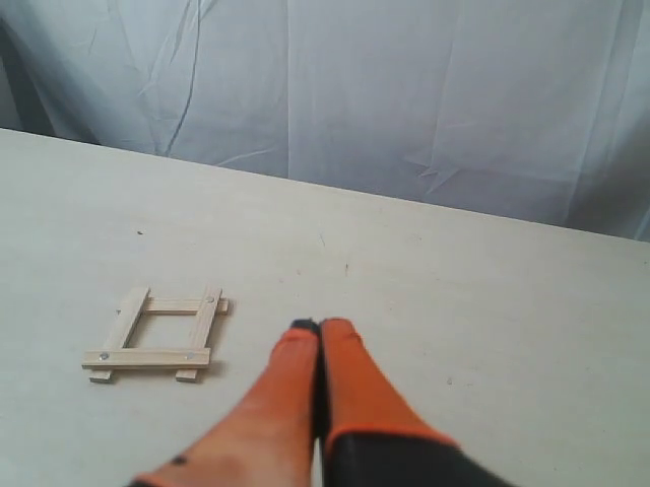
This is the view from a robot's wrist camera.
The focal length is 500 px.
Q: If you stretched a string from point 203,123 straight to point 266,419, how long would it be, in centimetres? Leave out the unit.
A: 90.0
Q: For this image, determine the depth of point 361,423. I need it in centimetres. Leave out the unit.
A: 7.4
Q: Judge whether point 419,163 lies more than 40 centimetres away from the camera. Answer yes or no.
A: yes
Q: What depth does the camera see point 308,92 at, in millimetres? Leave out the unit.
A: 825
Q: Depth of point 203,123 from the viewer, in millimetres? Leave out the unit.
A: 923
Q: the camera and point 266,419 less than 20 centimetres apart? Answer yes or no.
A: yes
